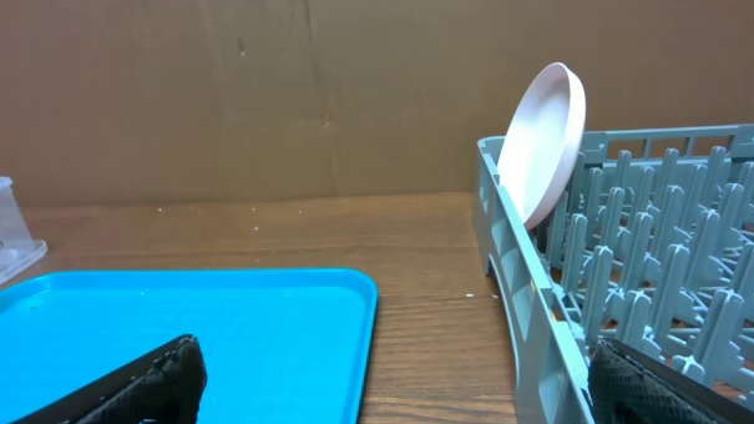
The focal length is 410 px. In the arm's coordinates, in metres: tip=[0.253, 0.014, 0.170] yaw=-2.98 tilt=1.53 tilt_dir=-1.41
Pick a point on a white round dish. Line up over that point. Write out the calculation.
White round dish: pixel (539, 155)
Going straight down, the gripper lands: below the picture
Offset right in the picture ≈ 0.152 m
Offset up in the picture ≈ 0.363 m
Picture right, in the arm's axes = (cos(yaw), sin(yaw)) = (cos(-2.98), sin(-2.98)) = (-0.987, -0.161)
Picture up, in the arm's axes = (-sin(yaw), cos(yaw)) = (0.161, -0.987)
Move = offset right × picture right + offset up × picture up = 0.152 × (-0.987, -0.161) + 0.363 × (0.161, -0.987) = (-0.092, -0.383) m
Target = tip + move = (0.253, 0.014) + (-0.092, -0.383) = (0.161, -0.369) m
Length of the move = √((-0.092)² + (-0.383)²) = 0.394 m
Lined up before the move (within 0.02 m)? 0.394 ≥ 0.02, so no
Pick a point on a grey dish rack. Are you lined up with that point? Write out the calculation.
Grey dish rack: pixel (666, 272)
Going straight down, the gripper lands: below the picture
Offset right in the picture ≈ 0.189 m
Offset up in the picture ≈ 0.174 m
Picture right, in the arm's axes = (cos(yaw), sin(yaw)) = (cos(-2.98), sin(-2.98)) = (-0.987, -0.161)
Picture up, in the arm's axes = (-sin(yaw), cos(yaw)) = (0.161, -0.987)
Move = offset right × picture right + offset up × picture up = 0.189 × (-0.987, -0.161) + 0.174 × (0.161, -0.987) = (-0.159, -0.202) m
Target = tip + move = (0.253, 0.014) + (-0.159, -0.202) = (0.094, -0.188) m
Length of the move = √((-0.159)² + (-0.202)²) = 0.257 m
Lined up (within 0.02 m)? 0.257 ≥ 0.02, so no
